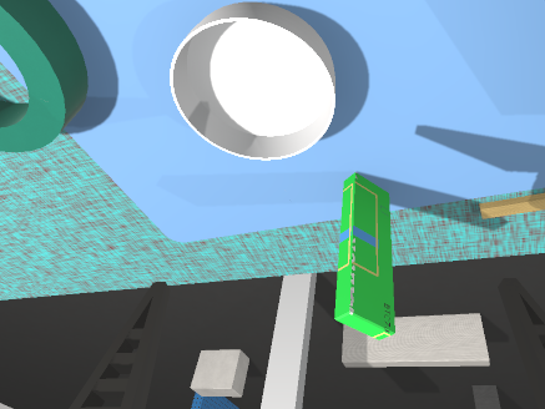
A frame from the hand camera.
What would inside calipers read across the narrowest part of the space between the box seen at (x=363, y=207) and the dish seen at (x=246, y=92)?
43 millimeters
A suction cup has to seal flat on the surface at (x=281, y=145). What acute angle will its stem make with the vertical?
87°
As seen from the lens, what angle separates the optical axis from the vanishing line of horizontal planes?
40°
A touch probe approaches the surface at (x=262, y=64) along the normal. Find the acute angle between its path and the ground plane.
90°
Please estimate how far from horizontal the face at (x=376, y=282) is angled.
90°
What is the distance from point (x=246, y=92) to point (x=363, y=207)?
92 millimeters
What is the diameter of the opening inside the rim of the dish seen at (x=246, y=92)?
78 millimeters
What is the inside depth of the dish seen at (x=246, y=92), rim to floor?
18 millimeters
